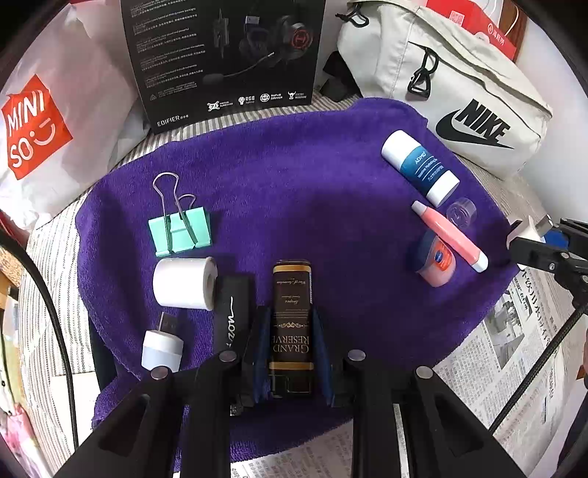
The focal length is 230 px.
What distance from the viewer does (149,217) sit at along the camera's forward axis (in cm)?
15.0

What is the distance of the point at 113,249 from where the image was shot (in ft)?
0.40

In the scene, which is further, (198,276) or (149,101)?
(149,101)

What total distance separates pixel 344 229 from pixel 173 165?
14.3 cm

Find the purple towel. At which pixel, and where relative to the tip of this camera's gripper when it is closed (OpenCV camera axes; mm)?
[330, 205], offset (31, -73, 37)

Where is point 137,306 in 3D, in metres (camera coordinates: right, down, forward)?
(-0.099, 0.033, 0.120)

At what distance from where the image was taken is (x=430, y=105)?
184 mm

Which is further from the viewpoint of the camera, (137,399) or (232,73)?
(232,73)

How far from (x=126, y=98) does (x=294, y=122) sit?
0.626 feet

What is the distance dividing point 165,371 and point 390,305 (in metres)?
0.13

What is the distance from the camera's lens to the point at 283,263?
0.440 feet

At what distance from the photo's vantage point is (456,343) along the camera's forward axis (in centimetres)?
9.7

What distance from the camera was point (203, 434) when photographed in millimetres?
43

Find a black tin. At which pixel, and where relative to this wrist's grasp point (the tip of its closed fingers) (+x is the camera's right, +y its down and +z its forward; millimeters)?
(291, 327), offset (1, 3, -15)

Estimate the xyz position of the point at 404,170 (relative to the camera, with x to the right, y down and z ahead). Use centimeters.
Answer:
(10.4, -7.8, 17.7)

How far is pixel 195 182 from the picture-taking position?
0.547ft

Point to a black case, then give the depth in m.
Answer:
(232, 313), 0.117 m

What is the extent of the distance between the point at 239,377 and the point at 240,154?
16.5 cm

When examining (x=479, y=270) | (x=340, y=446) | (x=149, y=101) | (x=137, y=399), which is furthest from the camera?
(x=149, y=101)

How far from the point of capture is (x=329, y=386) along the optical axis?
0.226 ft
